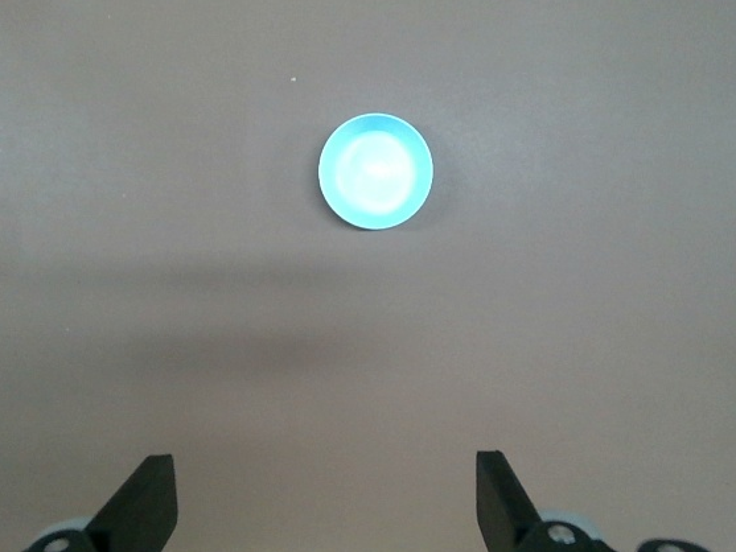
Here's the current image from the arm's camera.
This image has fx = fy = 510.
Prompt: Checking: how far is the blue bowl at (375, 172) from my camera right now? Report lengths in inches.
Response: Depth: 22.5in.

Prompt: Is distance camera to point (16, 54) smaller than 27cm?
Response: No.

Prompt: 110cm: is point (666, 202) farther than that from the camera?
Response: No.

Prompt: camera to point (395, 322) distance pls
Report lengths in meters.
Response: About 0.603m from the camera.

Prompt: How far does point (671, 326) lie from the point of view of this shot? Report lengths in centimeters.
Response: 60.4cm.

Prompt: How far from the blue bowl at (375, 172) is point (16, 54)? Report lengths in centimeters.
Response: 42.0cm

